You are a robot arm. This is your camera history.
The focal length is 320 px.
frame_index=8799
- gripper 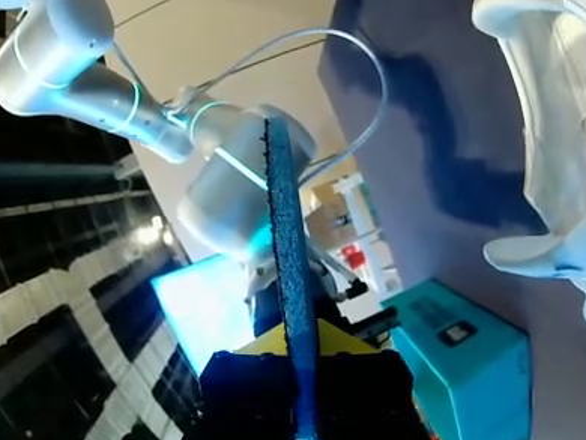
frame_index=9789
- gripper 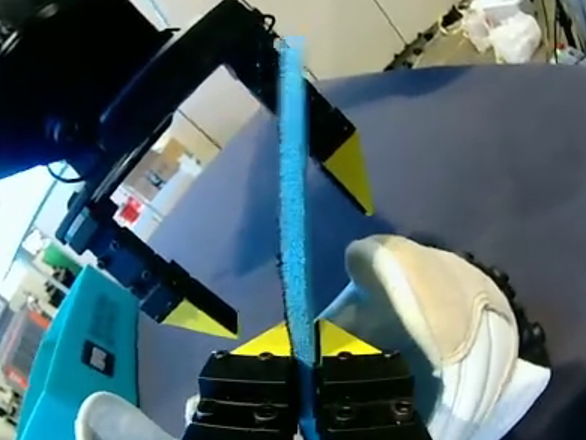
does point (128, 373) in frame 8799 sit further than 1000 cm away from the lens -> No
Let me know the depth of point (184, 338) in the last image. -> From where the picture was taken, point (184, 338) in the last image is about 39.5 cm away.
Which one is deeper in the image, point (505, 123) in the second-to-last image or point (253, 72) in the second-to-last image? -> Ranking point (253, 72) in the second-to-last image and point (505, 123) in the second-to-last image by depth, the farther comes out as point (253, 72) in the second-to-last image.
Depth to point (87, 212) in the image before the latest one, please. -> The distance between the lens and point (87, 212) in the image before the latest one is 497.7 cm.
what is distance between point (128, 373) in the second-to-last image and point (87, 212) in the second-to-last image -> Between point (128, 373) in the second-to-last image and point (87, 212) in the second-to-last image, the distance is 293.6 cm.
